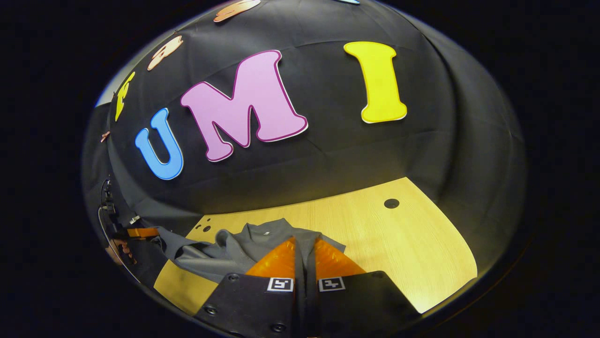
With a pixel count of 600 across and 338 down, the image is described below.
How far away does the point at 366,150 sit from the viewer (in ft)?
1.467

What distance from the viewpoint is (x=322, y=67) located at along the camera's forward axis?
29.3 centimetres

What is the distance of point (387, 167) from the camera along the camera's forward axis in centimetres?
49.4

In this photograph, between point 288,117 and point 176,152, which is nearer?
point 288,117

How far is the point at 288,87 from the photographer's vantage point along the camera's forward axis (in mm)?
329

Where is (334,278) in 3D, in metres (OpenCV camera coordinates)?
(0.019, 0.067, 0.064)

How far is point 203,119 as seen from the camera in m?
0.363

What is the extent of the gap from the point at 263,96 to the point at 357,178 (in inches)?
17.16

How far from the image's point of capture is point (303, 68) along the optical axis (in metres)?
0.297

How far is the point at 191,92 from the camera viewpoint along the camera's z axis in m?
0.305

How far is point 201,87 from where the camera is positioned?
30.3 centimetres

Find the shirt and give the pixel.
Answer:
(234,251)

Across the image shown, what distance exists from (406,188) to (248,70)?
0.677 meters

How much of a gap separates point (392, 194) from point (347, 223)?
0.213m

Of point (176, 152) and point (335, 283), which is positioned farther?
point (176, 152)

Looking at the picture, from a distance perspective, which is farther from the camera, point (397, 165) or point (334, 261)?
point (397, 165)

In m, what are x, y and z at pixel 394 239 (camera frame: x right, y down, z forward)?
(0.246, 0.198, 0.305)

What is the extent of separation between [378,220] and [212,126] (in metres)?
0.601
